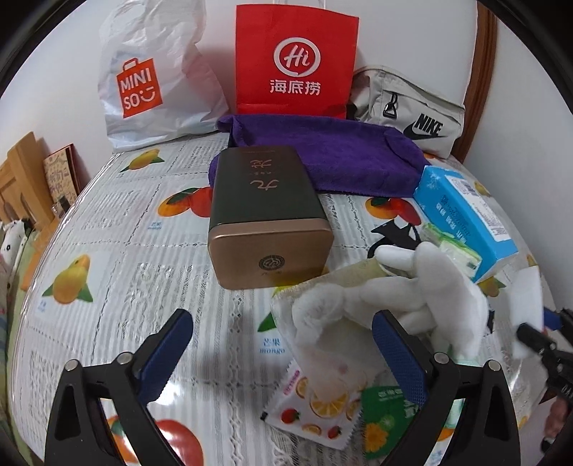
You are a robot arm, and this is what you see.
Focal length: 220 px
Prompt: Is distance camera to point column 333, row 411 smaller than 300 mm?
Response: yes

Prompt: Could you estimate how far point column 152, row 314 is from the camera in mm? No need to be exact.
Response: 146

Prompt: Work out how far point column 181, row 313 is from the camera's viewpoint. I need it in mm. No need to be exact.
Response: 97

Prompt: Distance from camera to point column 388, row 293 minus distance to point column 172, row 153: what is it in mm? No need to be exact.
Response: -187

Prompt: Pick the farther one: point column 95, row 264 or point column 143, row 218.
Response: point column 143, row 218

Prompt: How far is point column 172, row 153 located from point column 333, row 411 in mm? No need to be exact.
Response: 397

